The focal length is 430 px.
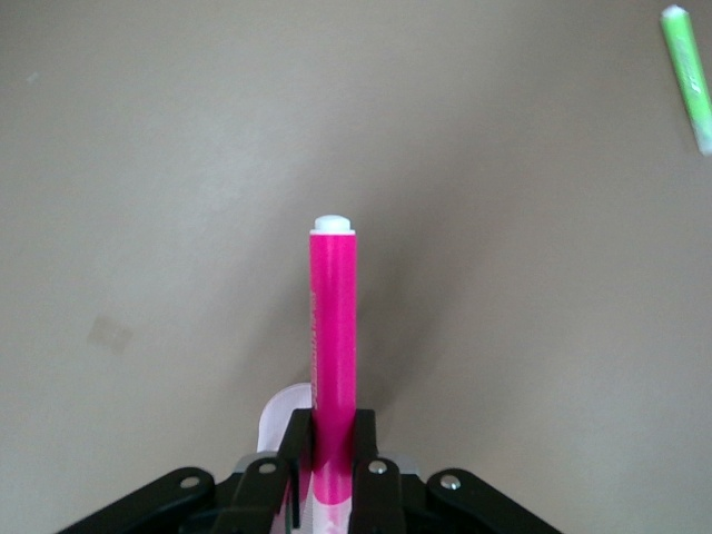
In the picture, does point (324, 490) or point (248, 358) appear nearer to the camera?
point (324, 490)

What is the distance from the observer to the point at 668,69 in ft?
1.250

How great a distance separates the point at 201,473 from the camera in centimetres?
11.4

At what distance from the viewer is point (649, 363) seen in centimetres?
42.4

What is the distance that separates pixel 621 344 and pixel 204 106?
42.9cm

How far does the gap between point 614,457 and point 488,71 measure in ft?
1.290

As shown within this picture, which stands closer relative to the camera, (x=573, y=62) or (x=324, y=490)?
(x=324, y=490)

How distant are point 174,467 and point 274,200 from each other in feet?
0.780

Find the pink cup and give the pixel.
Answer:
(279, 415)

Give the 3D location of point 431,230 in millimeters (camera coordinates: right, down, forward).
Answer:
(61, -35, 367)

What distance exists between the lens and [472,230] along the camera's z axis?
0.373m

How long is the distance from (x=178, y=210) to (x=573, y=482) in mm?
449

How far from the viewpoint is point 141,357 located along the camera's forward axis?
0.341 meters

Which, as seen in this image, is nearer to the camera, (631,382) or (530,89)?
(530,89)

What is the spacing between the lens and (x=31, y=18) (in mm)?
296

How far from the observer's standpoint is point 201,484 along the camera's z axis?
0.358 ft

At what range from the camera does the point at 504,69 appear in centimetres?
35.7

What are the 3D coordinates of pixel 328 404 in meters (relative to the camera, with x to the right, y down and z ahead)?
(-0.010, 0.042, 0.137)
